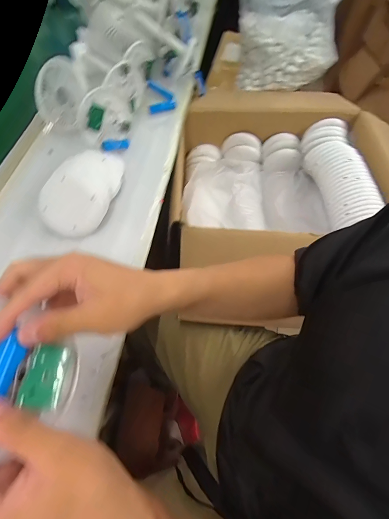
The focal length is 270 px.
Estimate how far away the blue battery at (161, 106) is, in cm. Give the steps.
Edges: (148, 110), (176, 104)
Physical size ≈ 6.6 cm
Size in the image = √((176 - 148)² + (110 - 104)²) = 29 px
Distance = focal length · physical size / size in the image = 270 · 6.6 / 29 = 61.4 cm
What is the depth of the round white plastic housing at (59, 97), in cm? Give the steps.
Edges: (59, 55), (59, 130)
Physical size ≈ 15.9 cm
Size in the image = 130 - 55 = 75 px
Distance = focal length · physical size / size in the image = 270 · 15.9 / 75 = 57.2 cm
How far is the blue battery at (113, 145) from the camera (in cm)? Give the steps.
Edges: (100, 146), (129, 144)
Physical size ≈ 5.9 cm
Size in the image = √((129 - 100)² + (146 - 144)²) = 29 px
Distance = focal length · physical size / size in the image = 270 · 5.9 / 29 = 54.9 cm
